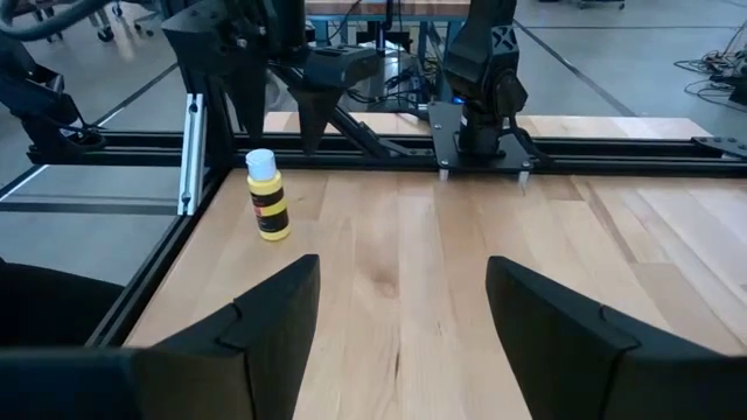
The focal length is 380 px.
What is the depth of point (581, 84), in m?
3.062
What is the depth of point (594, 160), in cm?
52.0
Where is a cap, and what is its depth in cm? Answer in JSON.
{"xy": [259, 160], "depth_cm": 36.5}
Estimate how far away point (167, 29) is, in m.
0.254
